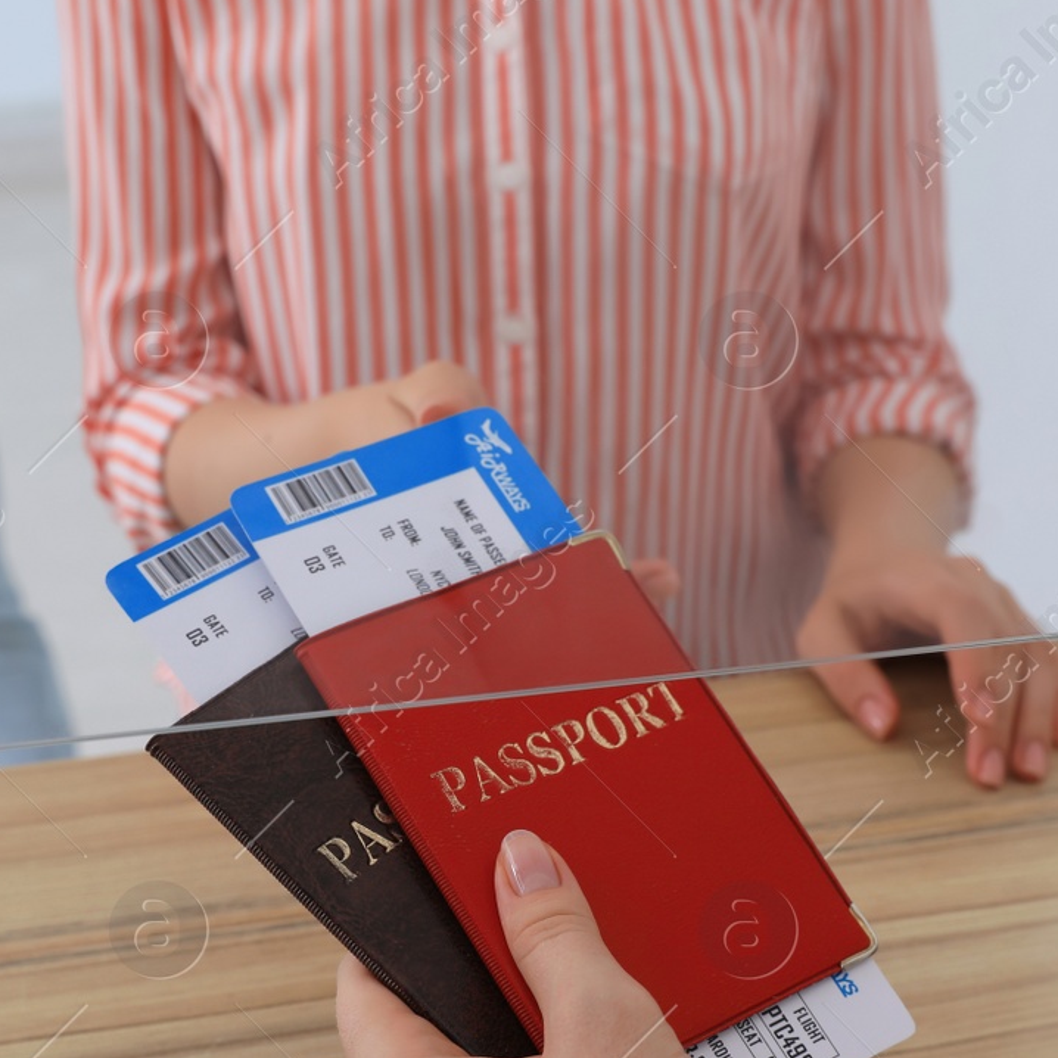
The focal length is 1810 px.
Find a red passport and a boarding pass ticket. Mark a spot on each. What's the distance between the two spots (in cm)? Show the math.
Red passport: at (587, 781), depth ≈ 41.1 cm
Boarding pass ticket: at (401, 560), depth ≈ 42.1 cm
Gap across the image ≈ 6.6 cm
Depth gap = 42.1 - 41.1 = 1.0 cm
Straight-line distance = sqrt(gap across the image^2 + depth gap^2) = sqrt(6.6^2 + 1.0^2) = 6.7 cm
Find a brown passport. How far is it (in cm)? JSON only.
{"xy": [339, 845], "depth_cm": 39.4}
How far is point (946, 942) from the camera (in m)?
0.475
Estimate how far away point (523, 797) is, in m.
0.403
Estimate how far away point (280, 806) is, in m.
0.396
